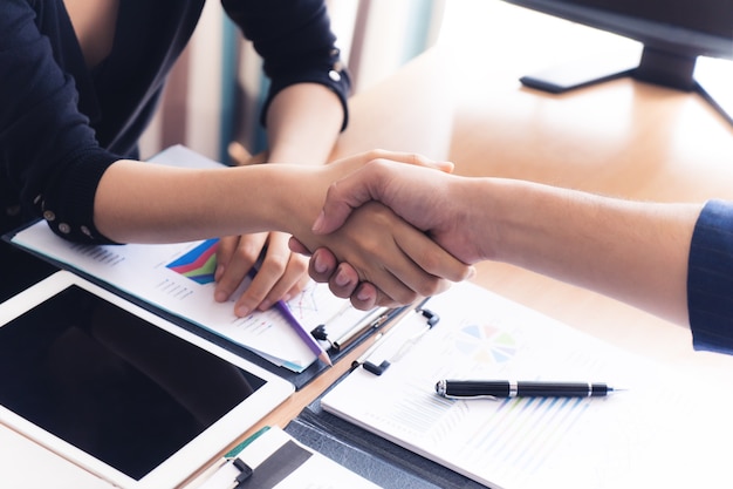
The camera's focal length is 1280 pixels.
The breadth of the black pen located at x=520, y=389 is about 1.0 cm.
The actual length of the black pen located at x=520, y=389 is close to 13.0 cm.
